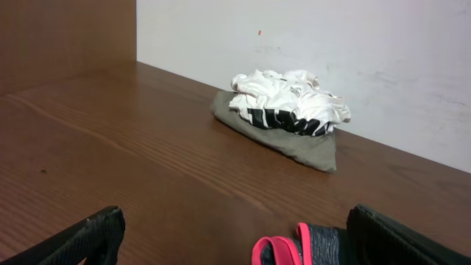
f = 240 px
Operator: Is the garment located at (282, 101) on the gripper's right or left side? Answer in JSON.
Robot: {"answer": "right"}
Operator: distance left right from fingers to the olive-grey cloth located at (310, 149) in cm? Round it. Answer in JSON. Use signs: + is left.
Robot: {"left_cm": -13}
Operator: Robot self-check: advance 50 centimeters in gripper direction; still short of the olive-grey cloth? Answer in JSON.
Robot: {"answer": false}
